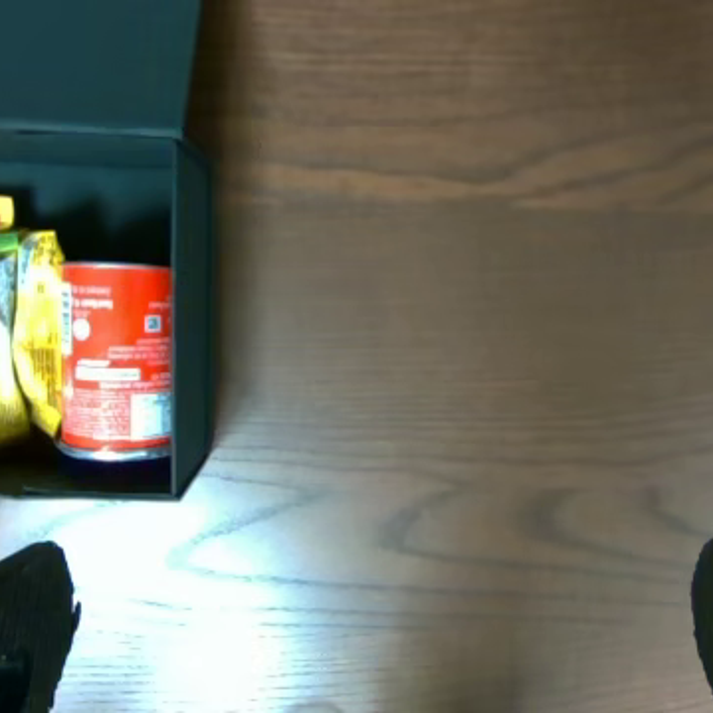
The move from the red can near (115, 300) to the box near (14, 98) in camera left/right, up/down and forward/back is 35 millimeters to the left, 92 millimeters up and 32 millimeters back.
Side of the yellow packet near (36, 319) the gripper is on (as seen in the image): right
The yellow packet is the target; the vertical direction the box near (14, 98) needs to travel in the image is down.
